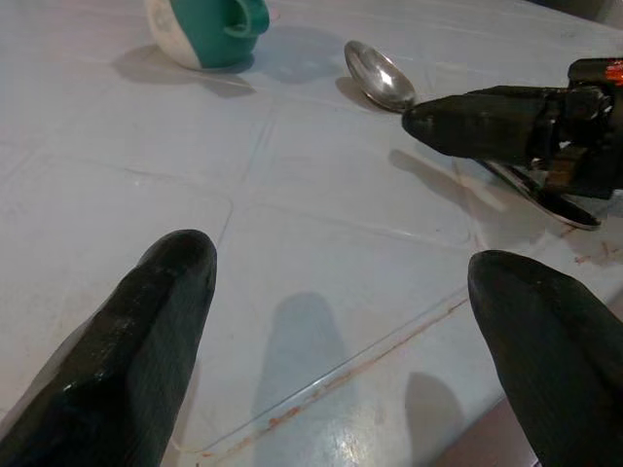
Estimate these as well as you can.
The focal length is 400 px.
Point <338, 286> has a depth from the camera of 15.5 centimeters.
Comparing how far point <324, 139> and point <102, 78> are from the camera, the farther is point <102, 78>.
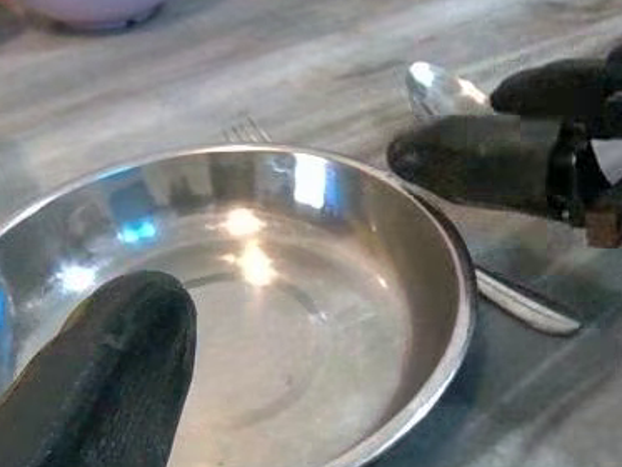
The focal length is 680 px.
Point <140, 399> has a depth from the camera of 7.9 centimeters.
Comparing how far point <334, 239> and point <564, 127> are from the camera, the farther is point <334, 239>.
